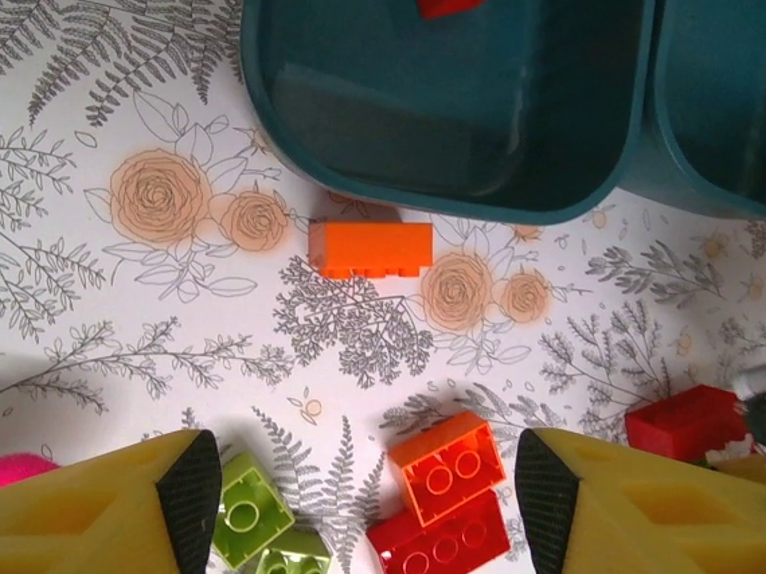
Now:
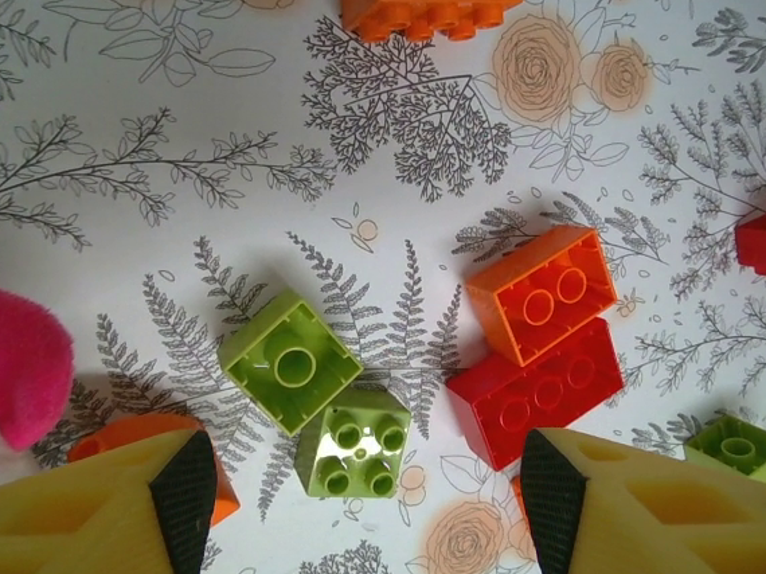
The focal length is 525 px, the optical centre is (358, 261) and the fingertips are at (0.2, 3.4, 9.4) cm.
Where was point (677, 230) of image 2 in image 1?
[573, 415]
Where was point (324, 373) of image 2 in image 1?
[264, 522]
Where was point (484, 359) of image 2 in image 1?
[400, 513]
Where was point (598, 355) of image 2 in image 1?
[489, 521]
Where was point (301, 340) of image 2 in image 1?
[250, 496]
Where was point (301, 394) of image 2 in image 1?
[245, 538]
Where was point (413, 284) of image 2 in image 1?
[346, 450]
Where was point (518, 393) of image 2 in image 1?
[420, 548]
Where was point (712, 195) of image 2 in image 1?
[604, 388]
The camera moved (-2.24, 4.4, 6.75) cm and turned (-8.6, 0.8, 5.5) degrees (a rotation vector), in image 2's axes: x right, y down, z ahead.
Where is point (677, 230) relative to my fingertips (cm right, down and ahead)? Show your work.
Same point in image 1: (573, 415)
Lens distortion: small
With the camera's turn undone = (573, 415) rotated by (8.6, -0.8, -5.5) degrees = (568, 312)
Shift in x = 568 - 677 = -109 px
Pixels from centre = 568 - 358 = 210 px
Depth = (focal length · move right - pixels from centre · move ahead) / shift = (525 · (-2.24) - 210 · 6.75) / (-109) = (-1176 - 1417.5) / (-109) = -2593.5 / (-109) = 23.8 cm
Right of the camera ≈ 14.6 cm
Down from the camera ≈ -1.4 cm
From the fingertips = (right, down, depth) - fingertips = (14.6, -1.4, 23.8) - (0.2, 3.4, 9.4) = (14.4, -4.8, 14.4) cm
Would closing now pinch that exact spot? no
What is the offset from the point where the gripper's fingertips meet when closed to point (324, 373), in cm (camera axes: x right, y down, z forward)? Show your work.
Same point in image 1: (264, 522)
Lens distortion: small
With the camera's turn undone = (264, 522) rotated by (8.6, -0.8, -5.5) degrees = (283, 438)
Shift in y = 438 - 373 = 65 px
Pixels from centre = 438 - 261 = 177 px
Depth = (focal length · move down - pixels from centre · move ahead) / shift = (525 · 4.4 - 177 · 6.75) / 65 = (2310 - 1194.75) / 65 = 1115.25 / 65 = 17.2 cm
Right of the camera = (x - centre x) · depth / focal length = (324 - 358) · 17.2 / 525 = -1.1 cm
Down from the camera = (y - centre y) · depth / focal length = (373 - 261) · 17.2 / 525 = 3.7 cm
From the fingertips = (right, down, depth) - fingertips = (-1.1, 3.7, 17.2) - (0.2, 3.4, 9.4) = (-1.3, 0.3, 7.8) cm
Would closing now pinch that exact spot? no
